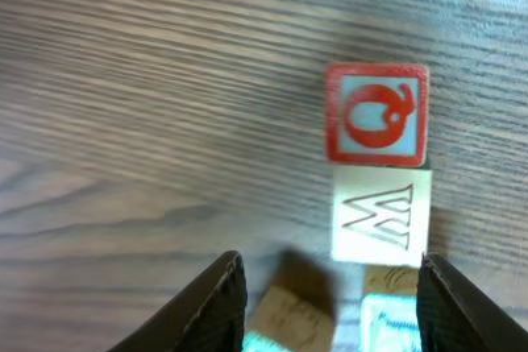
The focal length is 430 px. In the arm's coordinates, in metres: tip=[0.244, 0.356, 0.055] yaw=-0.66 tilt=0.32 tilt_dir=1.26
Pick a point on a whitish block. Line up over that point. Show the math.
Whitish block: pixel (381, 194)
Spot straight below the gripper: (342, 218)
Gap right in the picture ≈ 0.011 m
Gap up in the picture ≈ 0.009 m
Picture right, in the arm's axes = (cos(yaw), sin(yaw)) = (cos(-0.66), sin(-0.66)) = (0.790, -0.613)
Picture up, in the arm's axes = (-sin(yaw), cos(yaw)) = (0.613, 0.790)
Move = gap right * picture right + gap up * picture up = 0.011 * (0.790, -0.613) + 0.009 * (0.613, 0.790) = (0.014, 0.000) m
New position = tip + move = (0.244, 0.356) + (0.014, 0.000) = (0.258, 0.356) m
Distance to move = sqrt(0.014^2 + 0.000^2) = 0.014 m
Lined up already (within 0.02 m)? 0.014 < 0.02, so yes
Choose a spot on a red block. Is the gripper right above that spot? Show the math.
Red block: pixel (375, 100)
Spot straight below the gripper: (342, 218)
Gap right in the picture ≈ 0.010 m
Gap up in the picture ≈ 0.037 m
Picture right, in the arm's axes = (cos(yaw), sin(yaw)) = (cos(-0.66), sin(-0.66)) = (0.790, -0.613)
Picture up, in the arm's axes = (-sin(yaw), cos(yaw)) = (0.613, 0.790)
Move = gap right * picture right + gap up * picture up = 0.010 * (0.790, -0.613) + 0.037 * (0.613, 0.790) = (0.031, 0.023) m
New position = tip + move = (0.244, 0.356) + (0.031, 0.023) = (0.275, 0.379) m
Distance to move = sqrt(0.031^2 + 0.023^2) = 0.039 m
Lined up (within 0.02 m)? 0.039 >= 0.02, so no
